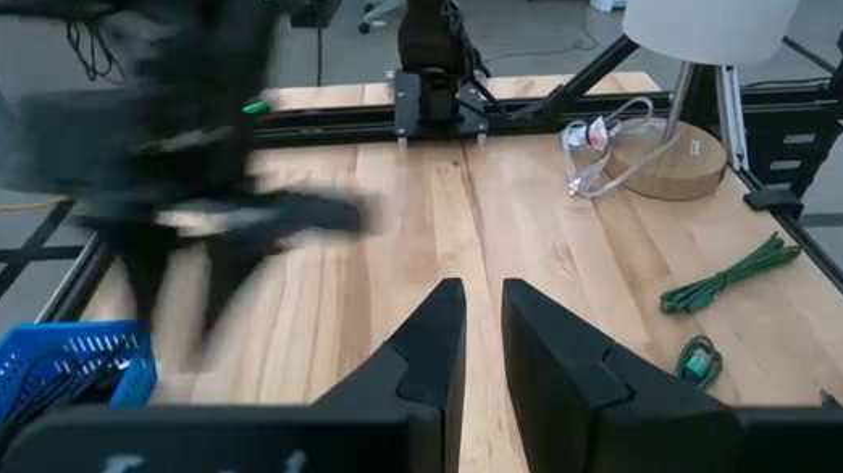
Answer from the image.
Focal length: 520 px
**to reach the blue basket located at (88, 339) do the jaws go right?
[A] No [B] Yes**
[A] No

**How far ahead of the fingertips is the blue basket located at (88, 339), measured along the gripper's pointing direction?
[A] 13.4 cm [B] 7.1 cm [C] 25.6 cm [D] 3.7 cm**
[C] 25.6 cm

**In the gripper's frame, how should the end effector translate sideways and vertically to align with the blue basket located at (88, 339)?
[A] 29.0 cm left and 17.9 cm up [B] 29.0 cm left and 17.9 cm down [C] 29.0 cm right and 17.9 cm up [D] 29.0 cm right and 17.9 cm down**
[B] 29.0 cm left and 17.9 cm down

